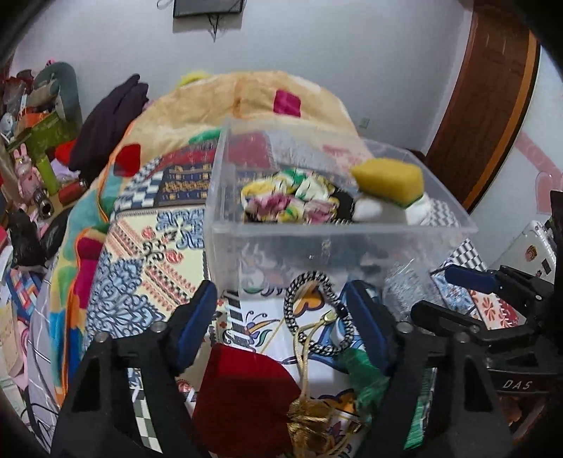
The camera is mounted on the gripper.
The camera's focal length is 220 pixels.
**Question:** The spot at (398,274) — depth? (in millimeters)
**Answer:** 153 millimeters.

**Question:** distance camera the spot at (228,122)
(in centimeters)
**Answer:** Maybe 19.4 centimeters.

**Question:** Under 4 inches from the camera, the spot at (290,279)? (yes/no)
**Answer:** No.

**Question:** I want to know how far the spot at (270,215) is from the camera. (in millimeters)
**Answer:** Its depth is about 156 millimeters.

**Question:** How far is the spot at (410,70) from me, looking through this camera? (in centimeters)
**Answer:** 117.4 centimeters.

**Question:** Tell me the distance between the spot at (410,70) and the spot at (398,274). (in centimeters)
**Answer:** About 191.0 centimeters, straight-line.

